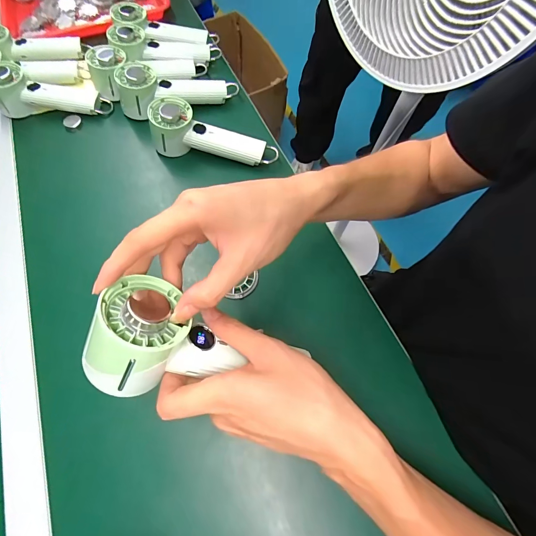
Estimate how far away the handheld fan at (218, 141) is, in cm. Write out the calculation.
Edges: (151, 102), (271, 163)
True span ≈ 20.0 cm
Span in the image = √((271 − 151)² + (163 − 102)²) = 135 px
Focal length ≈ 310 px
Distance = focal length × true span / span in the image = 310 × 20.0 / 135 = 45.9 cm
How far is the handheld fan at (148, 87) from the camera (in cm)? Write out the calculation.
Edges: (121, 107), (236, 83)
True span ≈ 19.5 cm
Span in the image = √((236 − 121)² + (107 − 83)²) = 117 px
Distance = focal length × true span / span in the image = 310 × 19.5 / 117 = 51.7 cm
